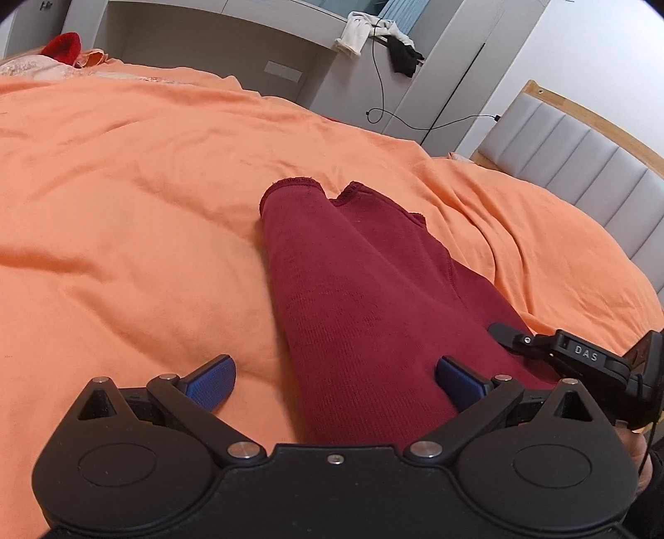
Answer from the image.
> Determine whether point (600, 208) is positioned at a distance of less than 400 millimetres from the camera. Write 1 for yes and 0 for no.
0
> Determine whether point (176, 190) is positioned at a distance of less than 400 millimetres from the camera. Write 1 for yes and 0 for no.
1
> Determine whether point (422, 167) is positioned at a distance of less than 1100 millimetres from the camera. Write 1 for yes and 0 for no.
1
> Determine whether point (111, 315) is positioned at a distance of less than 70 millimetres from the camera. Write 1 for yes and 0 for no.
0
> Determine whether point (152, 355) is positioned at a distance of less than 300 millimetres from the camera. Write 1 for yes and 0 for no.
1
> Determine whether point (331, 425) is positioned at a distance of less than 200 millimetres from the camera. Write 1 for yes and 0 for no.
1
